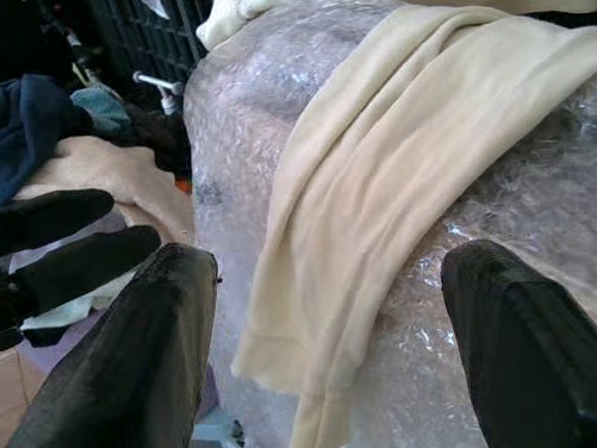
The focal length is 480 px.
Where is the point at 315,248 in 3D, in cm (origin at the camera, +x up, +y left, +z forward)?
(-0.9, -0.6, 17.3)

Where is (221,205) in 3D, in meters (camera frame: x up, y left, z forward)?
(0.011, 0.048, 0.298)

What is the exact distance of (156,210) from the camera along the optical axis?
53.8 cm

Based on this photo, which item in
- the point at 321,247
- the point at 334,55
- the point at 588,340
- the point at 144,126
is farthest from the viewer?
the point at 144,126

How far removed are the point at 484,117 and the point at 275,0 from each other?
0.24 metres

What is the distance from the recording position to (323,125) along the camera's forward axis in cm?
17.5

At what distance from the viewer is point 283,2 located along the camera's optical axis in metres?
0.33

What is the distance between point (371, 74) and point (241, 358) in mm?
139

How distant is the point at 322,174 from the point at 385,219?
3.2cm

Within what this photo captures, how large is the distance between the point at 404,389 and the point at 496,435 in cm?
8.1

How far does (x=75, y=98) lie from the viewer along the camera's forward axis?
2.288 ft

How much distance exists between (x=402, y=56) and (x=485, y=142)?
0.170 ft

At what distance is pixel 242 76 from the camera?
0.908ft

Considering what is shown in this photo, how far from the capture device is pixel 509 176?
136 millimetres

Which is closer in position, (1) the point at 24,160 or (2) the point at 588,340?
(2) the point at 588,340

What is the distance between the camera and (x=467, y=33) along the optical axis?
0.16 metres

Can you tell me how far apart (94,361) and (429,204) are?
0.336 ft

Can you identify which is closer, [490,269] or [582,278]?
[490,269]

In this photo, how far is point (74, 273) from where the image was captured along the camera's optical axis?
0.925 ft

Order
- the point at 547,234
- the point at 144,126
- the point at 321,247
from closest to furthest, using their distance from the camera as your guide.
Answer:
the point at 547,234 < the point at 321,247 < the point at 144,126

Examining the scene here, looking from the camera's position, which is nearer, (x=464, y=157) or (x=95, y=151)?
(x=464, y=157)

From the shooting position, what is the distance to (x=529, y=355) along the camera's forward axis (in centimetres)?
6.7

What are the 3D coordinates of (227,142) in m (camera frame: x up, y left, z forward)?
(0.046, 0.041, 0.276)
